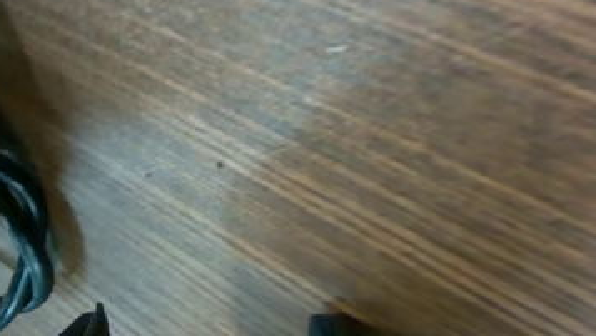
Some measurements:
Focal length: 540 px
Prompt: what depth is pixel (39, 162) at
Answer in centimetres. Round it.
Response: ~12 centimetres

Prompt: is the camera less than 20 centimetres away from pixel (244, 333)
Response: yes

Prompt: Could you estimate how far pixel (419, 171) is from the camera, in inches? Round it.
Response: ~3 inches

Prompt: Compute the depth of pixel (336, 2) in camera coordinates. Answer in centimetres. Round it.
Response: ~7 centimetres

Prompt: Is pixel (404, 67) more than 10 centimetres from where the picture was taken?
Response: no

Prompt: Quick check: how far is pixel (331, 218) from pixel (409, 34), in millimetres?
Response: ~32 millimetres

